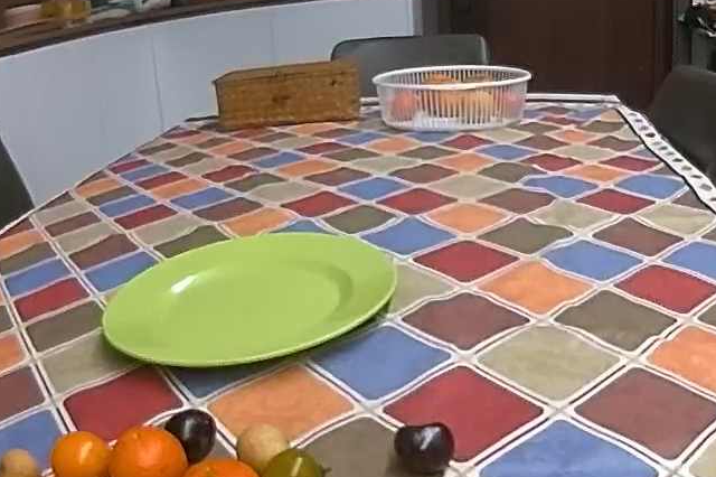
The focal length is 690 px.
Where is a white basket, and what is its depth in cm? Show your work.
Position in the image: (418, 99)
Endpoints: (378, 98), (525, 98)
Apparent size = 525 − 378 = 147 px
True size ≈ 23.3 cm
Depth = focal length × true size ÷ apparent size = 690 × 23.3 ÷ 147 = 109.4 cm
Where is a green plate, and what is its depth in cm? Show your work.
Position in the image: (238, 301)
Endpoints: (103, 326), (394, 271)
Apparent size = √((394 − 103)² + (326 − 271)²) = 296 px
True size ≈ 21.6 cm
Depth = focal length × true size ÷ apparent size = 690 × 21.6 ÷ 296 = 50.4 cm
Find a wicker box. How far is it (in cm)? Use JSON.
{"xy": [307, 89], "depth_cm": 112.6}
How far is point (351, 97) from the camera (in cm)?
114.1
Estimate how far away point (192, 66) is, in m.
2.07
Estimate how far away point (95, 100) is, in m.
1.71
